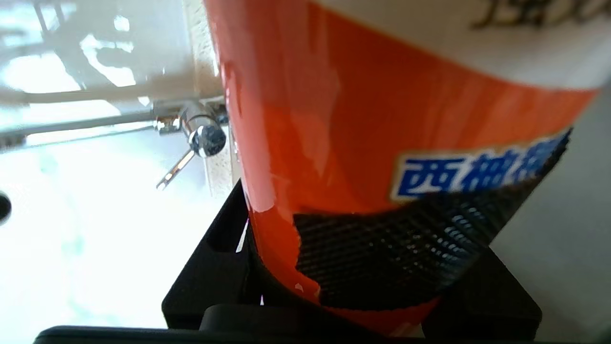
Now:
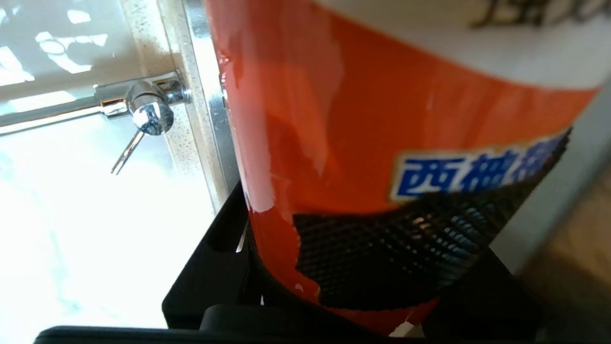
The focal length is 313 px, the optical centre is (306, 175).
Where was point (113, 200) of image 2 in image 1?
[142, 212]
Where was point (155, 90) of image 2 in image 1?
[208, 111]
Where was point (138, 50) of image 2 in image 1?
[195, 70]
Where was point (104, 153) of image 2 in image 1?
[144, 165]
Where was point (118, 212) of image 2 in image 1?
[145, 224]
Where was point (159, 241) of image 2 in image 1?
[179, 256]
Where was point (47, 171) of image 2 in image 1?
[87, 178]
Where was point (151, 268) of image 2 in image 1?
[166, 282]
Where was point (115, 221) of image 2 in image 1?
[140, 233]
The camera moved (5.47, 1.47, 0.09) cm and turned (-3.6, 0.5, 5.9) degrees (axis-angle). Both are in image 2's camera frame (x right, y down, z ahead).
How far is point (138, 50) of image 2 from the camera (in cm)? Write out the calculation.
In image 1: (195, 70)
Lens distortion: small
With the camera's turn undone = (195, 70) rotated by (3.6, -0.5, -5.9) degrees = (178, 60)
Shift in x = 178 - 138 = 40 px
Pixels from centre = 178 - 306 = -128 px
Depth = (focal length * move right - pixels from centre * move ahead) / shift = (313 * 5.47 - (-128) * 0.09) / 40 = (1712.11 - (-11.52)) / 40 = 1723.63 / 40 = 43.1 cm
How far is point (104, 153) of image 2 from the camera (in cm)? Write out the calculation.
In image 1: (144, 165)
Lens distortion: small
With the camera's turn undone = (144, 165) rotated by (3.6, -0.5, -5.9) degrees = (139, 162)
Shift in x = 139 - 104 = 35 px
Pixels from centre = 139 - 306 = -167 px
Depth = (focal length * move right - pixels from centre * move ahead) / shift = (313 * 5.47 - (-167) * 0.09) / 35 = (1712.11 - (-15.03)) / 35 = 1727.14 / 35 = 49.3 cm
